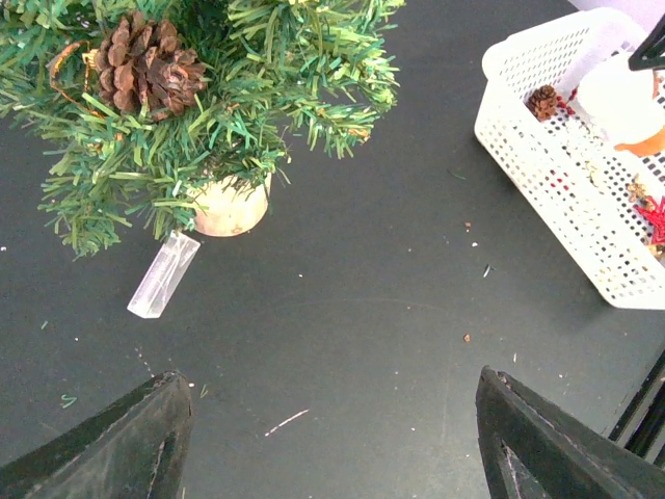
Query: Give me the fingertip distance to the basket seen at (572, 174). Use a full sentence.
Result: The basket seen at (572, 174) sits 38.3cm from the gripper's fingertips.
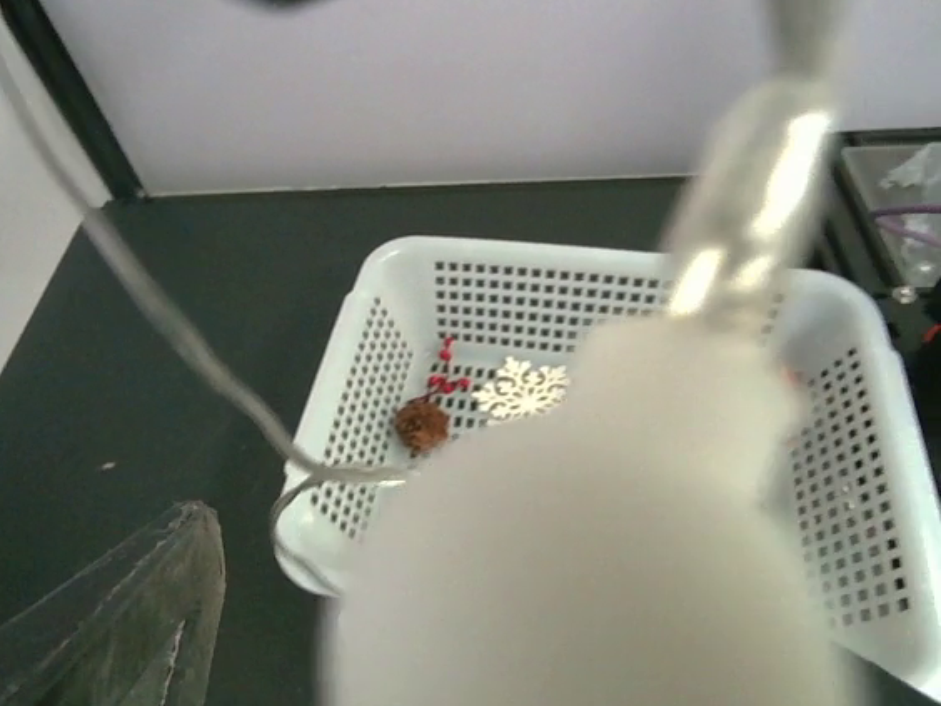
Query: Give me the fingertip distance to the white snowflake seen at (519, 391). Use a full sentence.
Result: The white snowflake seen at (519, 391) sits 43.2cm from the gripper's fingertips.
